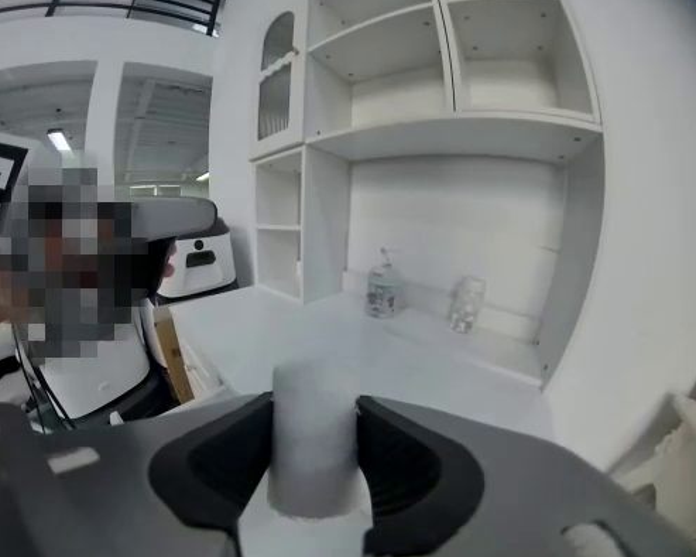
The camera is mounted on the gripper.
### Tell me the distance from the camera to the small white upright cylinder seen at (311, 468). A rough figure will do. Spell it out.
three inches

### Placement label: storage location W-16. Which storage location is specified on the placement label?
Location W-16

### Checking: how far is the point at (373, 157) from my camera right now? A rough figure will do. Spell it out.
twenty-seven inches

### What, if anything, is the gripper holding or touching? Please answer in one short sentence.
The gripper is holding a plain white cylindrical object between its black fingers.

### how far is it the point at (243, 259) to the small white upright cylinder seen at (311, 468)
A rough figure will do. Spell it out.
fifty-seven inches

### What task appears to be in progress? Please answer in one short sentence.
An object appears to be in the process of being moved at a white cabinet with a countertop.

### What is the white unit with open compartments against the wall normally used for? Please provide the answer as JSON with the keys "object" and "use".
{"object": "white shelving unit", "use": "storing and displaying items"}

